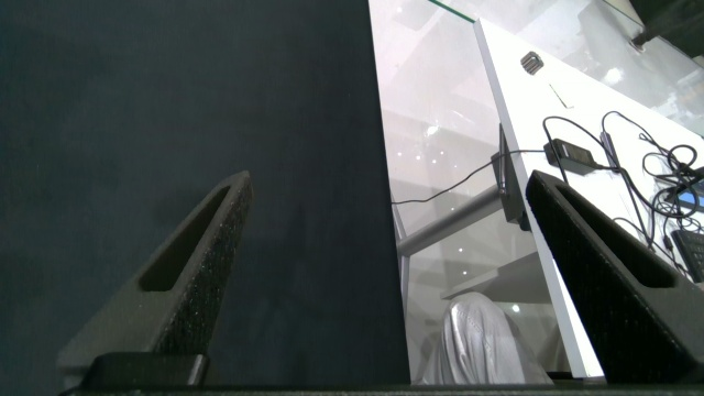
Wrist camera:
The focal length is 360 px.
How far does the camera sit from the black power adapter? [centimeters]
71.4 centimeters.

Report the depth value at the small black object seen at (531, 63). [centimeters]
86.5 centimeters.

